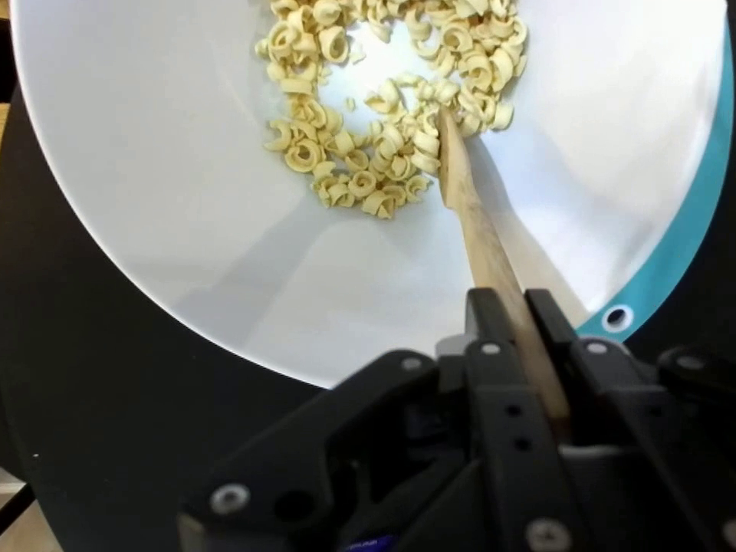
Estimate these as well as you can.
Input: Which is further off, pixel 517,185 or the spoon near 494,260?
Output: Pixel 517,185 sits farther back.
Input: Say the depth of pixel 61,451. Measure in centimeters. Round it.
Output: Around 52cm.
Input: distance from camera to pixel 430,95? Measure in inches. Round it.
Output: Approximately 14in.
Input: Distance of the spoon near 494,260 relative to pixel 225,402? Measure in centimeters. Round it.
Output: Around 36cm, point to point.
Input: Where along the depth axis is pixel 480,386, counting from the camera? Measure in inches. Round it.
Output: That's 4in.
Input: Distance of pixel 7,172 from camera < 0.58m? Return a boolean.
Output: true
